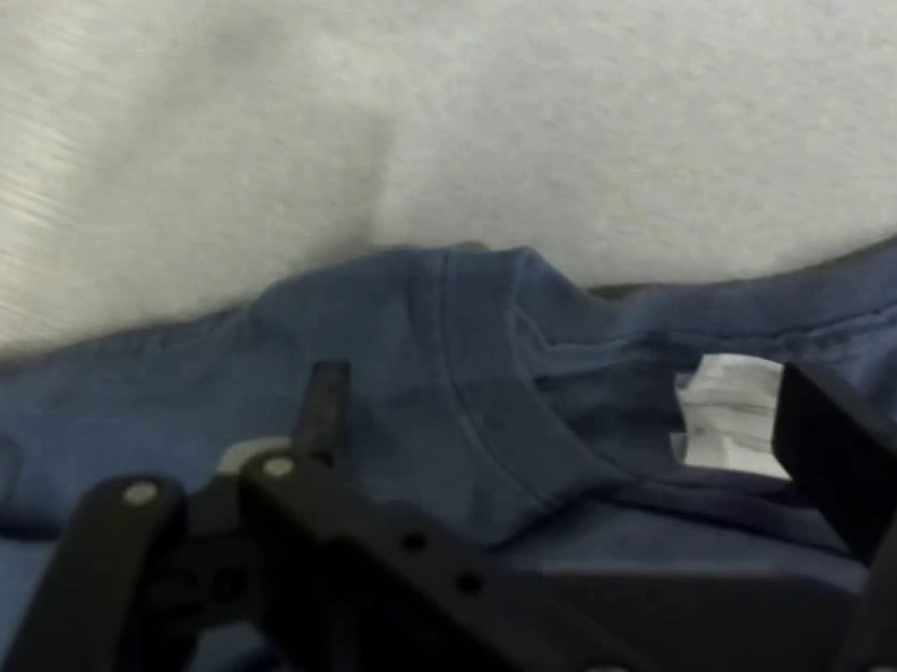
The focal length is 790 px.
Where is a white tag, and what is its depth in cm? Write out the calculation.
Location: (728, 393)
Edge pixels: (726, 354), (733, 469)
Span in the image = √((733 − 726)² + (469 − 354)²) = 115 px
Physical span ≈ 2.8 cm
Depth = focal length × physical span / span in the image = 790 × 2.8 / 115 = 19.2 cm
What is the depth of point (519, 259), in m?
0.185
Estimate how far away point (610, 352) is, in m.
0.190
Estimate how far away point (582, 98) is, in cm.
17.8
